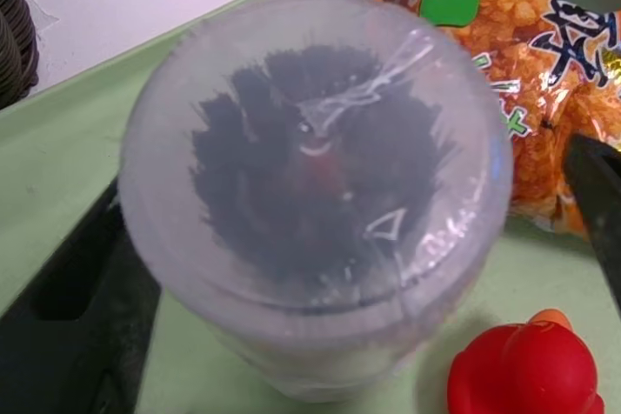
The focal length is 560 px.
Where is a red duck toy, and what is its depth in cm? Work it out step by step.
Pixel: (524, 399)
Endpoints: (448, 387), (596, 387)
Size in the image = 596 - 448 = 148 px
Real size ~ 4.2 cm
Distance from the camera = focal length * real size / size in the image = 560 * 4.2 / 148 = 15.9 cm
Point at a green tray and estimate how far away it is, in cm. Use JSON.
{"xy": [13, 179], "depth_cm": 21.9}
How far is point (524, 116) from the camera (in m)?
0.164
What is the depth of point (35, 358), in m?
0.070
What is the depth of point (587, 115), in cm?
16.6
